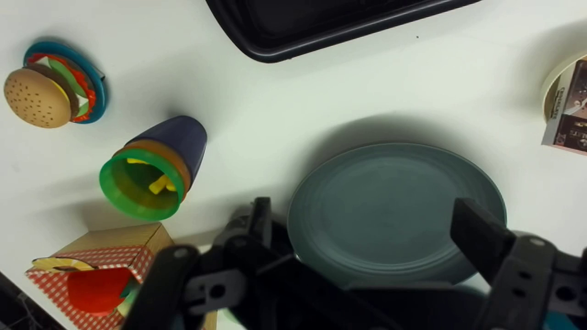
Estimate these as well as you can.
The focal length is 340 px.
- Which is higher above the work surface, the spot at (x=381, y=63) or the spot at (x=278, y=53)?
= spot at (x=278, y=53)
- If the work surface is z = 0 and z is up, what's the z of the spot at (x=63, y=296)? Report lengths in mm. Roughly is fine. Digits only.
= 88
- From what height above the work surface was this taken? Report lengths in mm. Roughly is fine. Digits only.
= 339
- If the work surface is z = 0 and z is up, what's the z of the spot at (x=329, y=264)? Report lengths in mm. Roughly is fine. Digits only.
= 24
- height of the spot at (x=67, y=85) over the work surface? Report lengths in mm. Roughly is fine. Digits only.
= 36
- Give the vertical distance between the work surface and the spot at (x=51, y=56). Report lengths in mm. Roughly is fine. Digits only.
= 19
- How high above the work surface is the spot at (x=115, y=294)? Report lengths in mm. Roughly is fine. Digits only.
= 101
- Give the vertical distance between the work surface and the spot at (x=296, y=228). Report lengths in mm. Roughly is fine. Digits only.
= 32
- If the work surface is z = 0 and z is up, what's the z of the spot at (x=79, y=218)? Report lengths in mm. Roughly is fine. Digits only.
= 0
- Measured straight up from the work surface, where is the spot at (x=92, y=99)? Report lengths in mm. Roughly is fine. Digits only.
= 19
